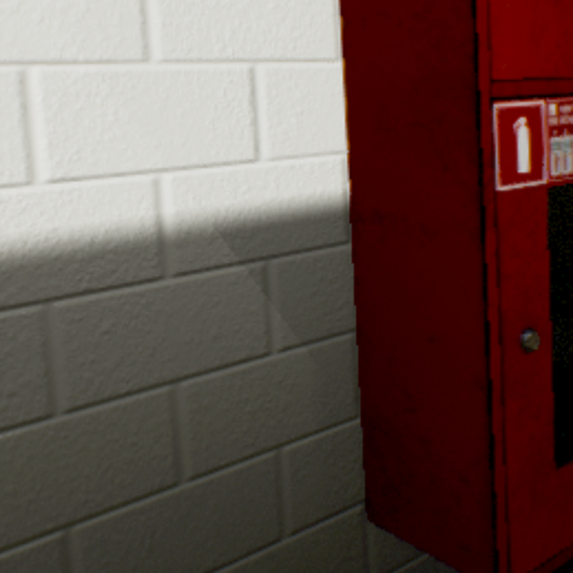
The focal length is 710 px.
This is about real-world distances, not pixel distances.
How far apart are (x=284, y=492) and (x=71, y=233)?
624mm

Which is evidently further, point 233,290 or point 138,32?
point 233,290

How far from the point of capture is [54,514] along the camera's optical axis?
1.03 m

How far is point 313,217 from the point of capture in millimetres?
1284

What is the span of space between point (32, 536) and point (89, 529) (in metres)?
0.09

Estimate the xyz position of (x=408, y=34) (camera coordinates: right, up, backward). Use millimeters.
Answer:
(194, 418, -1162)

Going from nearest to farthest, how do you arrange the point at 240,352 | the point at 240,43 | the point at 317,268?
the point at 240,43, the point at 240,352, the point at 317,268

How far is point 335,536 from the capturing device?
4.67ft

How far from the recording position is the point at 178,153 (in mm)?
1081

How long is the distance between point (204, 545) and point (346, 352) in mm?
421

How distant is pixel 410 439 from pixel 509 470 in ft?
0.57

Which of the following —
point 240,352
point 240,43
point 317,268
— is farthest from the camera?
point 317,268

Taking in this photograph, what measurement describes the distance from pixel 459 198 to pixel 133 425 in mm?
618

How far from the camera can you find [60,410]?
1.01 m

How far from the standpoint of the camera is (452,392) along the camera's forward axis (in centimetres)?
125

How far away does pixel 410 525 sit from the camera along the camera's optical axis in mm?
1388

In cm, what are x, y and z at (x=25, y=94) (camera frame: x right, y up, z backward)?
(-36, 27, -91)

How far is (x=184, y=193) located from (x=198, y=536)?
56cm

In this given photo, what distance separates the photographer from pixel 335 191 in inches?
51.6

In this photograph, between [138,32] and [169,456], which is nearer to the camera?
[138,32]

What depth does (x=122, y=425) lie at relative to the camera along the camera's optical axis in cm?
109

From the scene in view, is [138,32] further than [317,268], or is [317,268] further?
[317,268]

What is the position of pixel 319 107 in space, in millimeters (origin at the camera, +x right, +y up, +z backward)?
(54, 325, -1260)
